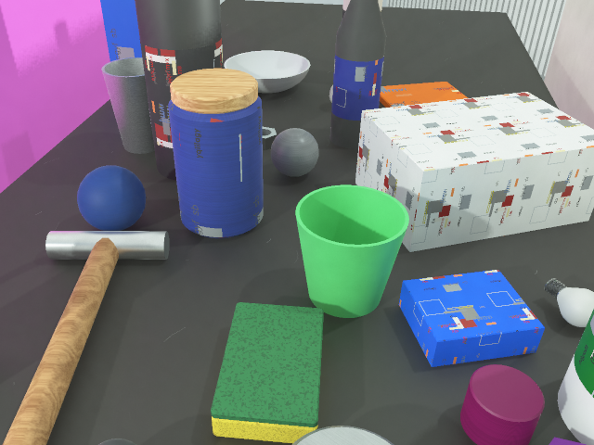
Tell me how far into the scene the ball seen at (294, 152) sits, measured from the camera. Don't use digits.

Twenty-five inches.

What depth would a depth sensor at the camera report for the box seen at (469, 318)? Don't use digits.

Seventeen inches.

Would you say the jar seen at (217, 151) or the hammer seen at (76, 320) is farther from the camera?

The jar.

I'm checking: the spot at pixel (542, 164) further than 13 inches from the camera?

Yes.

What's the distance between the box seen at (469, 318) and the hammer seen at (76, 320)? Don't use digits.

Twelve inches.

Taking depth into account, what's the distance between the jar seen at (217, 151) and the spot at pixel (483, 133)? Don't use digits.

Ten inches.

